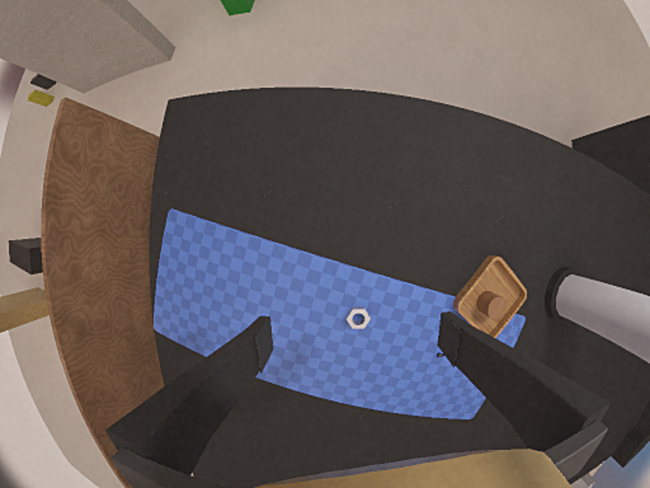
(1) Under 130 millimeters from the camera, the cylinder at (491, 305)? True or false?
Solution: False
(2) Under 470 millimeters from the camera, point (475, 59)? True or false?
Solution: False
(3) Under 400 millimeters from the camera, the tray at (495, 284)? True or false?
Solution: True
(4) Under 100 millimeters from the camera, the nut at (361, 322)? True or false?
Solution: False
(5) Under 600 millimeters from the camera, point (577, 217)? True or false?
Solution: True
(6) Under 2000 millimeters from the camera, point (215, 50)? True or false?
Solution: True
